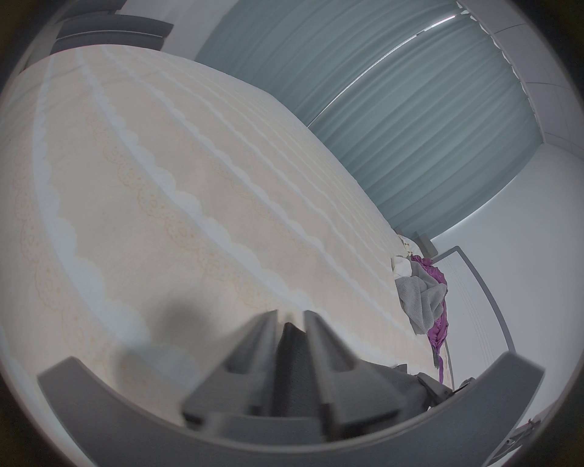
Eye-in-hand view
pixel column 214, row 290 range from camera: 8.2 centimeters
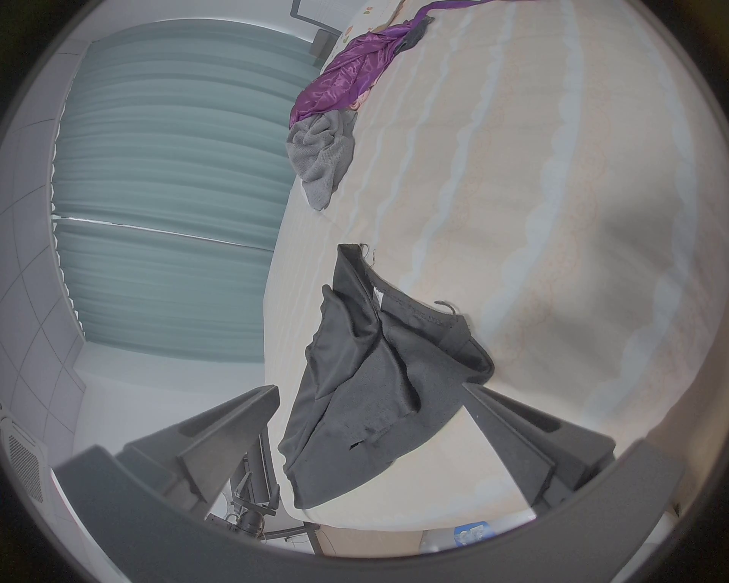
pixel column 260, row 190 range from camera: 131.1 centimeters
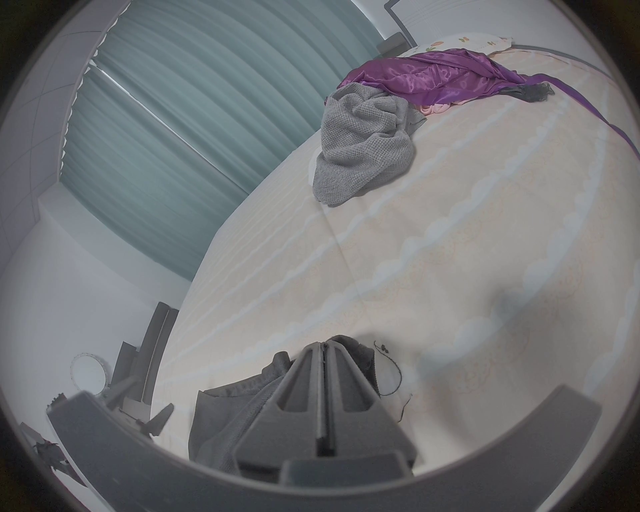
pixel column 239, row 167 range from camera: 127.8 centimeters
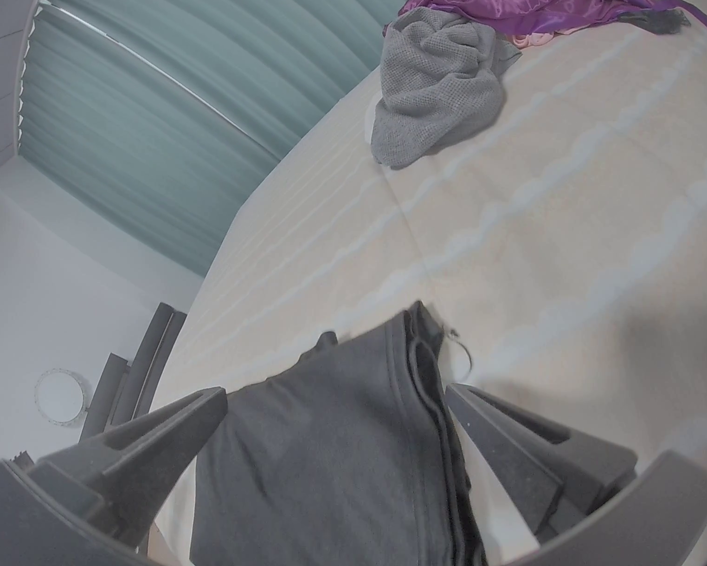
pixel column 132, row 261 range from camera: 176.6 centimeters
